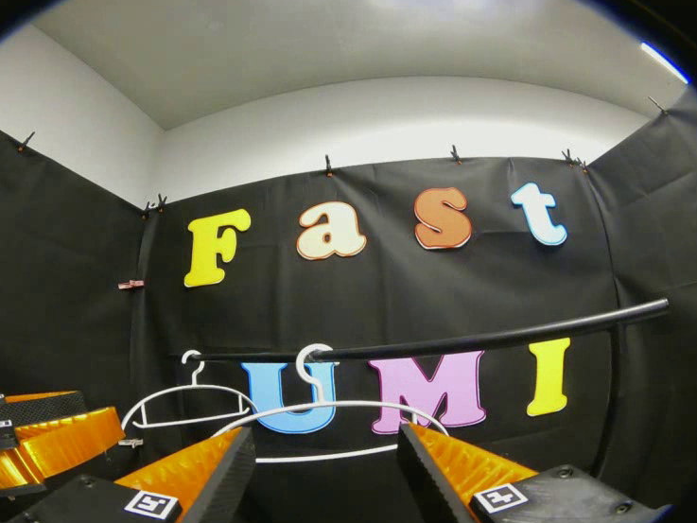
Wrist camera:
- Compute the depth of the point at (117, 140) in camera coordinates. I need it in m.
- 1.333 m
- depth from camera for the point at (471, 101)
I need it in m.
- 1.530 m
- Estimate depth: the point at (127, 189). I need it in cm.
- 139.6 cm
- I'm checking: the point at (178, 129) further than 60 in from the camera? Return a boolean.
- true
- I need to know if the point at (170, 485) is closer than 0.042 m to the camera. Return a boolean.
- false
